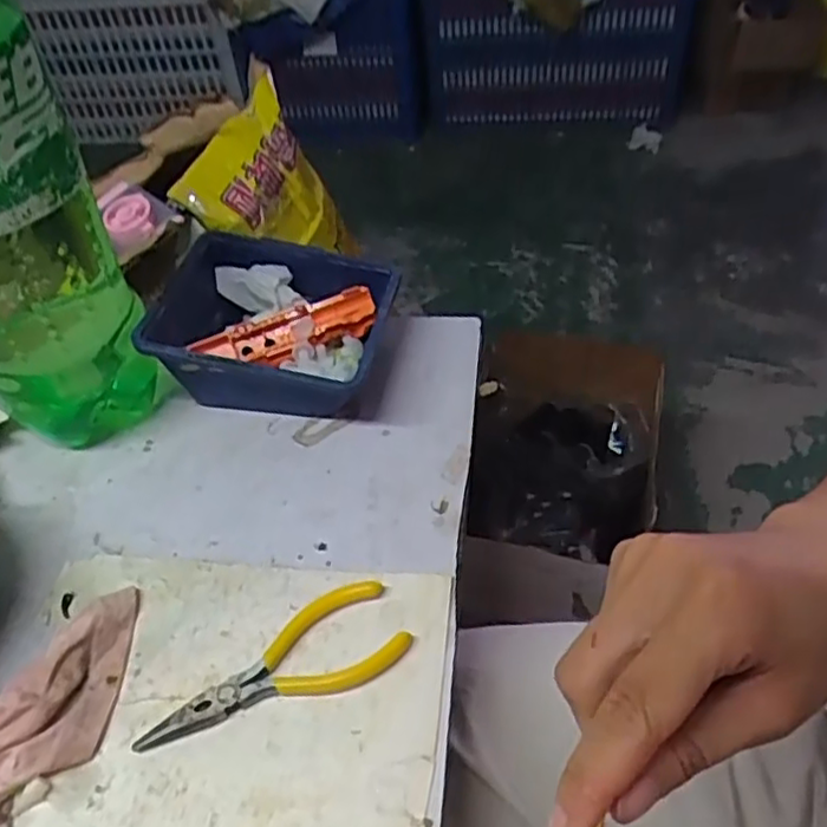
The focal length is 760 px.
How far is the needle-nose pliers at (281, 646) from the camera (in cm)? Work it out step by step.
Opposite edges: (132, 749), (412, 635)
Real size across the view ≈ 14.1 cm
Size in the image = √((412 - 132)² + (749 - 635)²) = 302 px
Distance = focal length · real size / size in the image = 760 · 14.1 / 302 = 35.5 cm
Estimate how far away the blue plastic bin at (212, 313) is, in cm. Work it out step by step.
Opposite edges: (145, 311), (370, 369)
Real size across the view ≈ 15.1 cm
Size in the image = √((370 - 145)² + (369 - 311)²) = 232 px
Distance = focal length · real size / size in the image = 760 · 15.1 / 232 = 49.5 cm
